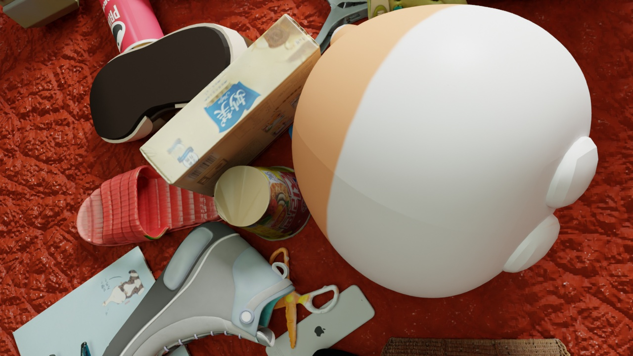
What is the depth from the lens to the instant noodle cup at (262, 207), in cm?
54.7
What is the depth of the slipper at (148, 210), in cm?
62.1
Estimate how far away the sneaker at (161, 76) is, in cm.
61.9
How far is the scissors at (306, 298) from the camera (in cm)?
57.0
